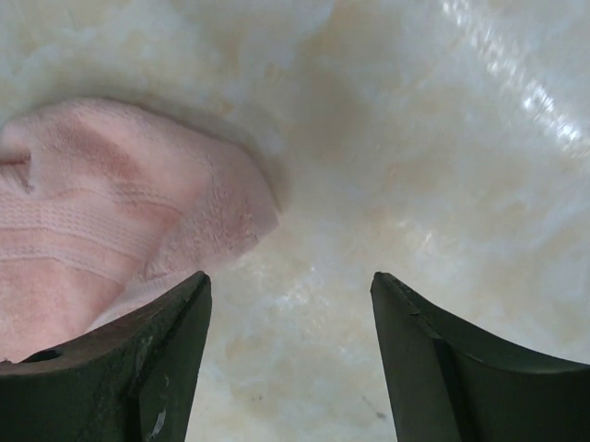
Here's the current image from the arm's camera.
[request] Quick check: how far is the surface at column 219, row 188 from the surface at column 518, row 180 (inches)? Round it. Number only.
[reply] 5
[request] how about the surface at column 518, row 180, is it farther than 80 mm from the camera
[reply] Yes.
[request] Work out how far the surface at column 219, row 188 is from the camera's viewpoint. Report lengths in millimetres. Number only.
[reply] 170
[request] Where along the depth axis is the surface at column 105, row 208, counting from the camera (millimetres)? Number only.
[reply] 219
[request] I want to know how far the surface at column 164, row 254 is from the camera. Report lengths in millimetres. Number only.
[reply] 167
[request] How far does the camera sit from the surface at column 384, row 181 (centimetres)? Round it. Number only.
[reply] 18
